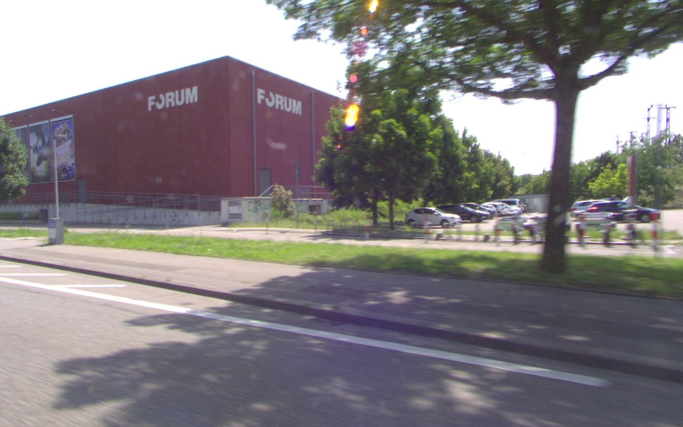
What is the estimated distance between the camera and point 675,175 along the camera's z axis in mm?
64189

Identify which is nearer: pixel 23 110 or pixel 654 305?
pixel 654 305

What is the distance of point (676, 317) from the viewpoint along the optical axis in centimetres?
597

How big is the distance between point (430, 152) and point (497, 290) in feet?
48.7

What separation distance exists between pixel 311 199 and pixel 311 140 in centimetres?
532

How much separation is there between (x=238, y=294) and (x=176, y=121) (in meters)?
31.6

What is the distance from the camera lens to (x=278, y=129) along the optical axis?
38.0m

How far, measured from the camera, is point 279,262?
1146 centimetres

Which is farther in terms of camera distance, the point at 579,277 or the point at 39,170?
the point at 39,170

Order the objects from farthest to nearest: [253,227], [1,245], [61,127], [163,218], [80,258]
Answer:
1. [61,127]
2. [163,218]
3. [253,227]
4. [1,245]
5. [80,258]

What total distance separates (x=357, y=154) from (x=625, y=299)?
612 inches

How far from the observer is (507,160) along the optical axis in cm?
6782

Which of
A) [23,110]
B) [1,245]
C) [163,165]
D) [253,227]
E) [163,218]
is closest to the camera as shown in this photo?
[1,245]

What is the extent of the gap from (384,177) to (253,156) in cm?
1658

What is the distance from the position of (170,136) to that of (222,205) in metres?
11.0

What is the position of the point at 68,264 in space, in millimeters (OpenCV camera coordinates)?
(-7775, 1403, 12265)

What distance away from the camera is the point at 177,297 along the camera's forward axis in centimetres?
814

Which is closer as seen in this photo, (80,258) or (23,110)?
(80,258)

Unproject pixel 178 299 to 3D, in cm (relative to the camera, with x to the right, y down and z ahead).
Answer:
(-296, 151, 789)

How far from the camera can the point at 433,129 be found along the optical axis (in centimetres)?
2278

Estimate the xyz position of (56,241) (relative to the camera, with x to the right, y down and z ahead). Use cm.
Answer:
(-1249, 119, 1878)

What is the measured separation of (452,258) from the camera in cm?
1019

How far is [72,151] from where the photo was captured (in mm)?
43935
